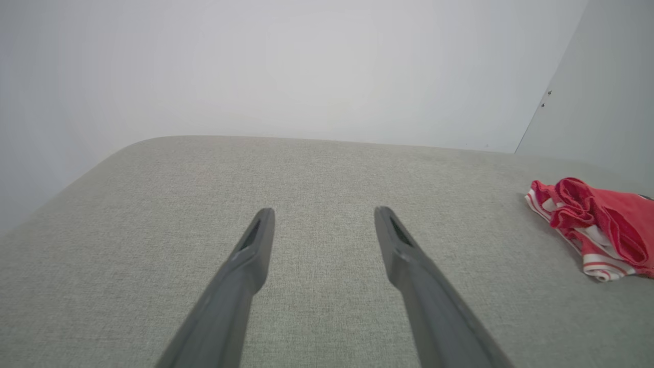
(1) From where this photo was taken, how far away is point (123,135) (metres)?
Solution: 0.683
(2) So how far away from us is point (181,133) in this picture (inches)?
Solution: 27.3
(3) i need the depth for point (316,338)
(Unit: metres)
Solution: 0.194
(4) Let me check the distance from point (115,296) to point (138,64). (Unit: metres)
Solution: 0.609
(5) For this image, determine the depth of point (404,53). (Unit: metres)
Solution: 0.640
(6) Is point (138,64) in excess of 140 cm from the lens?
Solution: no
